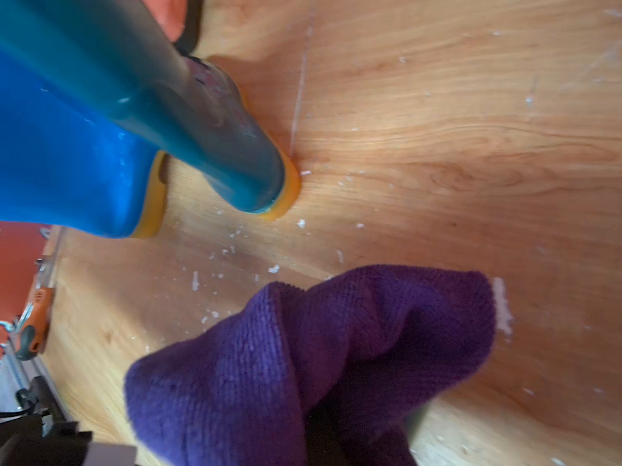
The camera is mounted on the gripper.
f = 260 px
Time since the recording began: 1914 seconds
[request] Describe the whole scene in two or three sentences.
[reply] A purple cloth is held over a wood-grain surface scattered with small white flecks. Bright blue and teal objects with yellow-orange edges stand at the upper left. More items, including something with an orange and dark handle, are at the left edge.
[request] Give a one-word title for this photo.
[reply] Cleaning
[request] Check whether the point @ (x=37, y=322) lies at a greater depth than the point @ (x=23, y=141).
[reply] Yep
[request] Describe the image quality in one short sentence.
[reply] The image is a little soft, but the main objects are easy to make out.
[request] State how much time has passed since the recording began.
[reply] 1914 seconds
